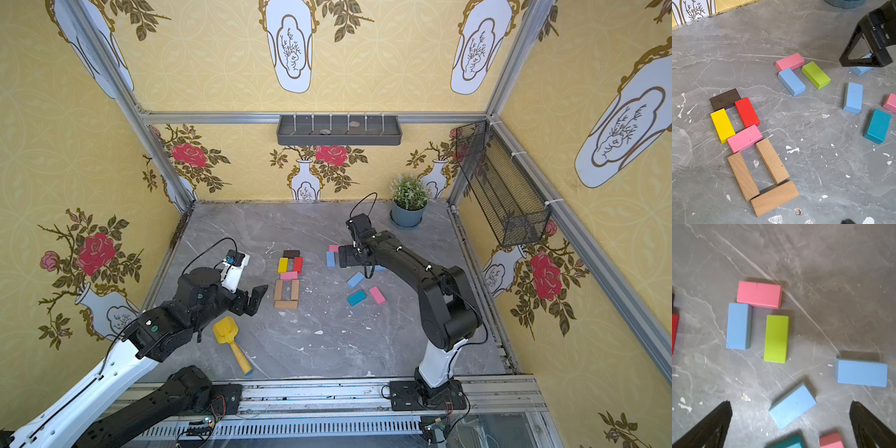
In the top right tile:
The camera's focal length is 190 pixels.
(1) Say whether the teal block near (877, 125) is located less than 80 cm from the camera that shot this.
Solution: Yep.
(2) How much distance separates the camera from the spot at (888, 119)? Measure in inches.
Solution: 15.8 in.
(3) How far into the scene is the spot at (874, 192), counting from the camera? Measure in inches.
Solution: 13.4 in.
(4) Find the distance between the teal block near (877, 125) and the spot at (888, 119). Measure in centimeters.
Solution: 2.6 cm.
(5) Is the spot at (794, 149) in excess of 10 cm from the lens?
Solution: Yep.
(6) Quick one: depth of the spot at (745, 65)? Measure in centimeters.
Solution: 44.7 cm.
